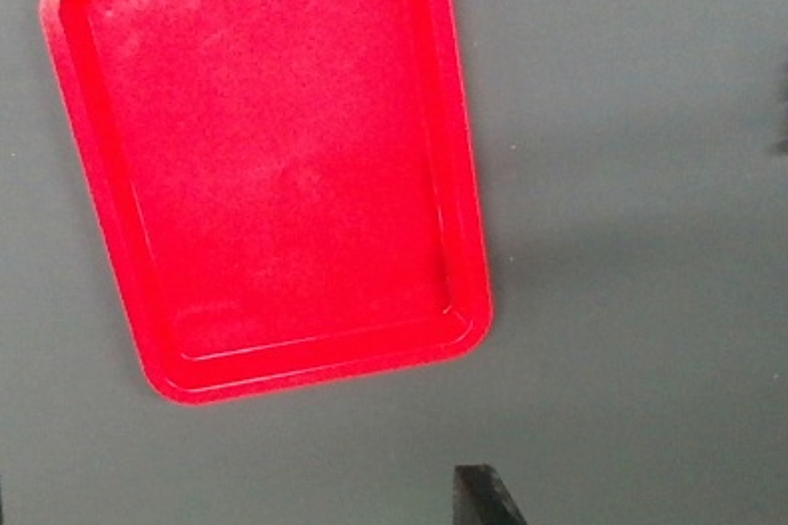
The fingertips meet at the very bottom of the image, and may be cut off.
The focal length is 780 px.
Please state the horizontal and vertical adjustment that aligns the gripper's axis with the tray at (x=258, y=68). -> Move the gripper 0.005 meters left and 0.138 meters up.
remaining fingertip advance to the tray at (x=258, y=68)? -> The tray at (x=258, y=68): 0.390 meters.
